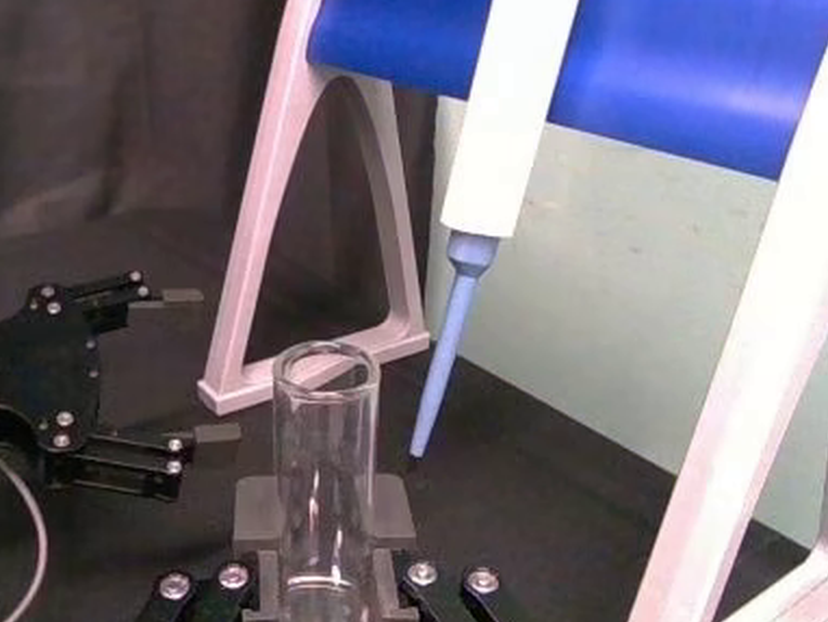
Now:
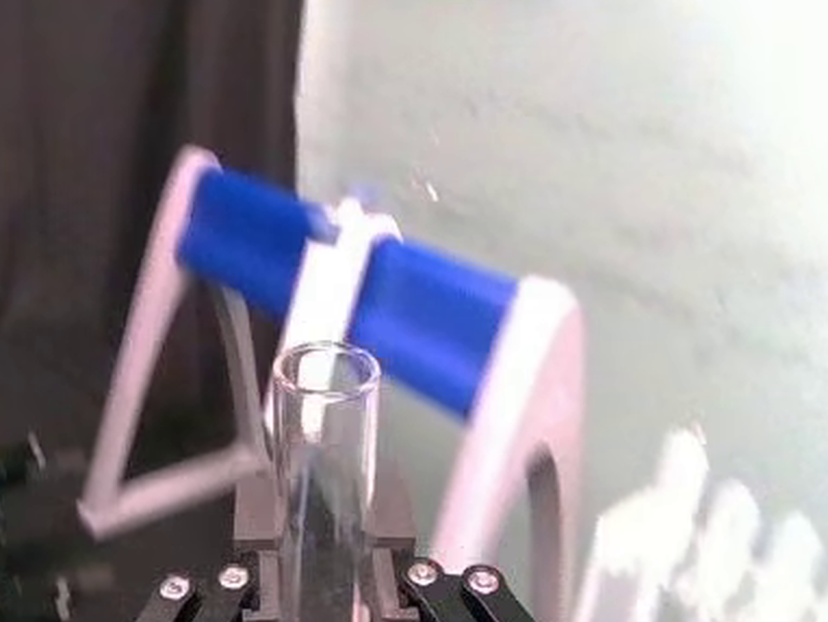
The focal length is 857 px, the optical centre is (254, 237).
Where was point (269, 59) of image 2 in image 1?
out of view
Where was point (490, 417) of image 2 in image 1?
[822, 154]
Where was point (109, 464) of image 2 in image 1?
[232, 332]
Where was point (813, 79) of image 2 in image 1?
out of view
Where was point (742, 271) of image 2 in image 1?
out of view
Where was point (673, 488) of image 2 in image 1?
out of view
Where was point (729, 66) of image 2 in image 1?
out of view
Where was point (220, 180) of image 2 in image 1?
out of view
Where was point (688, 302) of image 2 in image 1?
out of view
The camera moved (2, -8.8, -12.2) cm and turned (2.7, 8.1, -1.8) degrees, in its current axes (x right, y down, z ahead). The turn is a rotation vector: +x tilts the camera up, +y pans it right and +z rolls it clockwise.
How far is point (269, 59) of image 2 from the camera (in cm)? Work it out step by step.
Same point in image 1: out of view, so can't triangulate
Estimated depth ≈ 94.8 cm
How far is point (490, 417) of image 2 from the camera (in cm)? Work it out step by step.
Same point in image 1: (822, 154)
Lens distortion: small
Corrected for the turn = (822, 154) rotated by (-2.7, -8.1, 1.8) degrees = (662, 214)
Parallax in y = 214 - 417 = -203 px
Pixels from centre = 214 - 237 = -23 px
Depth = (focal length · move down - pixels from centre · move ahead) / parallax = (857 · (-8.8) - (-23) · (-12.2)) / (-203) = (-7541.6 - 280.6) / (-203) = -7822.2 / (-203) = 38.5 cm
